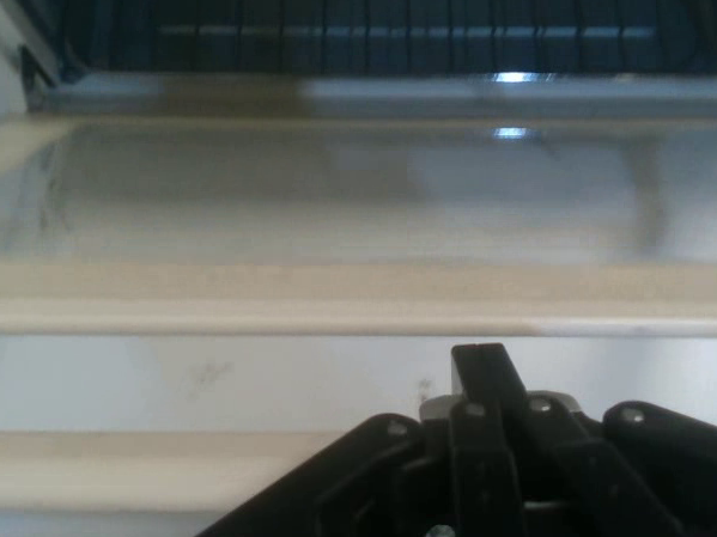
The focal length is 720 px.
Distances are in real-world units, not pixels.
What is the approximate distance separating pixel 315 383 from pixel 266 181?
12.1cm

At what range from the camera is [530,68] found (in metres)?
0.436

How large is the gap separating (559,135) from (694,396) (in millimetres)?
163

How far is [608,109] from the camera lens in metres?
0.434

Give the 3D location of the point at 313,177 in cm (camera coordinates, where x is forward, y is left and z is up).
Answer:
(42.0, 2.6, 5.3)

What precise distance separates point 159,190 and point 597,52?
271 millimetres

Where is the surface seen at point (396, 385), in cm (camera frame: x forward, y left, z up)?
(38.9, -2.1, -6.3)

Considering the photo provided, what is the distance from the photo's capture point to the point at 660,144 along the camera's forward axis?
1.409ft

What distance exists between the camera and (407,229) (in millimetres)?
412

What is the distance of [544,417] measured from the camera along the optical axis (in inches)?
5.17

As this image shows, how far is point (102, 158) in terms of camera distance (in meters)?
0.419

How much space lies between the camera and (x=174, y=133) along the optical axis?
425 millimetres

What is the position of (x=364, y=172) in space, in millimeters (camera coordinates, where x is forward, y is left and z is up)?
(421, -3, 56)

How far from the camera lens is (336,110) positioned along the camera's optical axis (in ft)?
1.411

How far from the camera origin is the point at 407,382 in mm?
390

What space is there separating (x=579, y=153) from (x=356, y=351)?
0.176 metres

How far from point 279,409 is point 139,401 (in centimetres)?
7.4

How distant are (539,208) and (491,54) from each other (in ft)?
0.325
